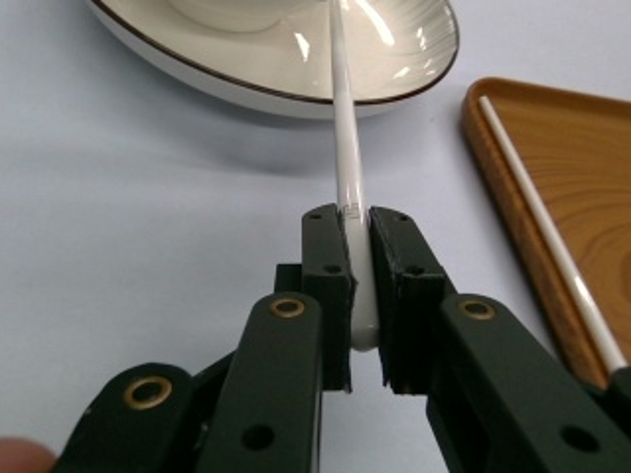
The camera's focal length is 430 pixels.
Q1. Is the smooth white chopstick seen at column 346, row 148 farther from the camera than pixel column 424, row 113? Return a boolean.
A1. False

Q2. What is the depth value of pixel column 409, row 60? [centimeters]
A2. 21.2 centimeters.

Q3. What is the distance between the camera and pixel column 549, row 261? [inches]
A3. 6.9 inches.

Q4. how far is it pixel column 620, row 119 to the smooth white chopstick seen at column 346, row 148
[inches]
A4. 9.4 inches.

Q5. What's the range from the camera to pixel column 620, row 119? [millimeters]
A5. 269 millimeters.

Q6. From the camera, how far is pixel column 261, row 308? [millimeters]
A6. 73 millimeters.

